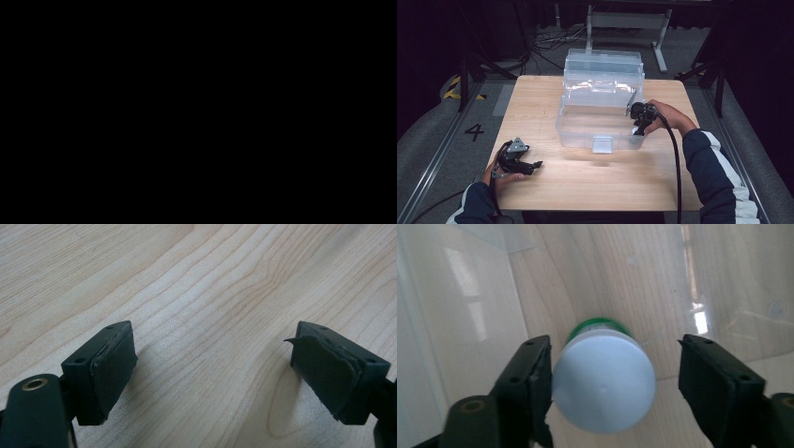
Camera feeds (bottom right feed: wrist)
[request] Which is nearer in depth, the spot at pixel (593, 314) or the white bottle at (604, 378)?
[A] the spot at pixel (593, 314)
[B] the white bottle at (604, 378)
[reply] [B]
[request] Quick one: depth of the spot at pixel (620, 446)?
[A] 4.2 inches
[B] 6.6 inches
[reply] [B]
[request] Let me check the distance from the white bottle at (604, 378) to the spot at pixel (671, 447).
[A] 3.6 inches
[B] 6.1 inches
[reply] [A]
